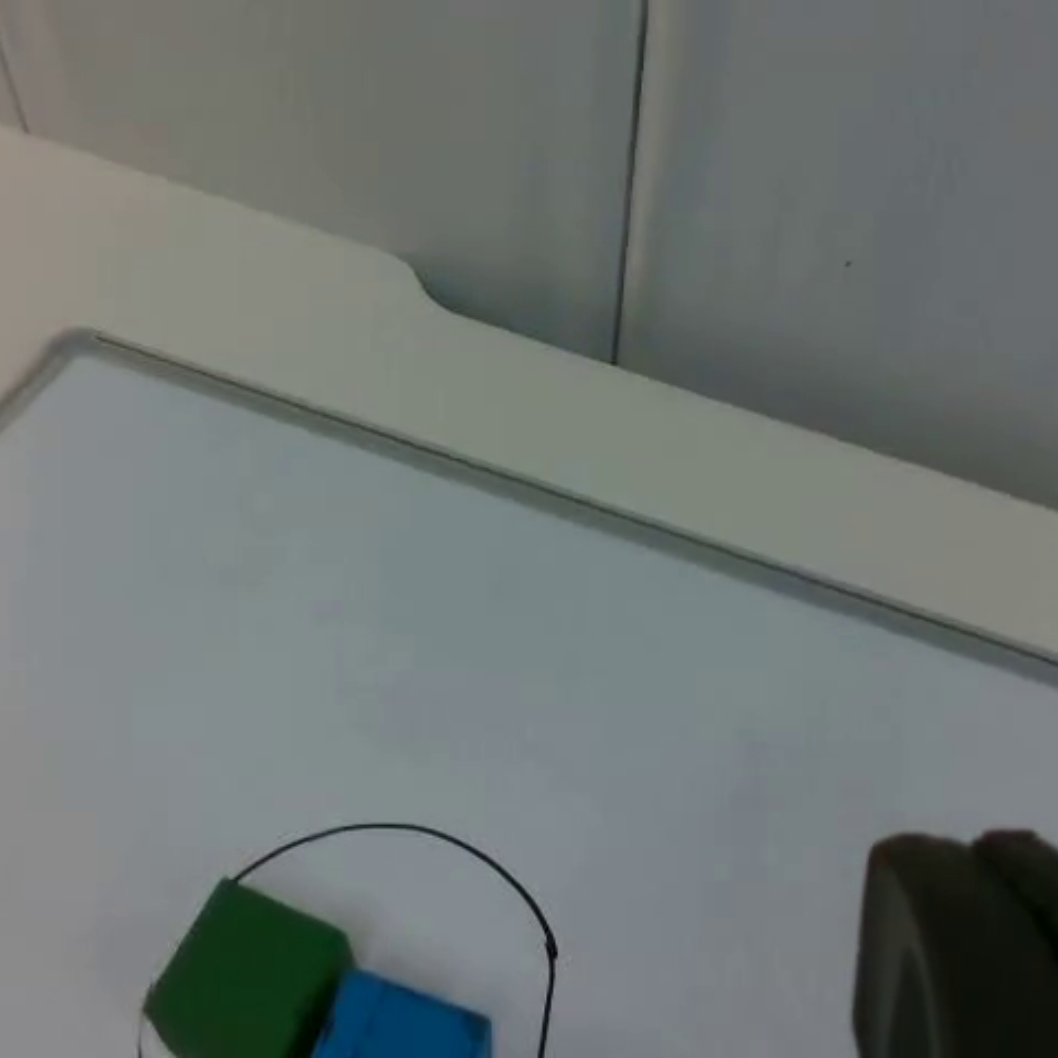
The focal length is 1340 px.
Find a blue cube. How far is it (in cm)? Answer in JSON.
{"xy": [384, 1019], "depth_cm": 42.2}
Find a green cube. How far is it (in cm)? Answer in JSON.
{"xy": [245, 990], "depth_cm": 43.1}
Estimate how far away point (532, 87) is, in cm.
61.0
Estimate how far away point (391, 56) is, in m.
0.64
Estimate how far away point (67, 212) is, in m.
0.77
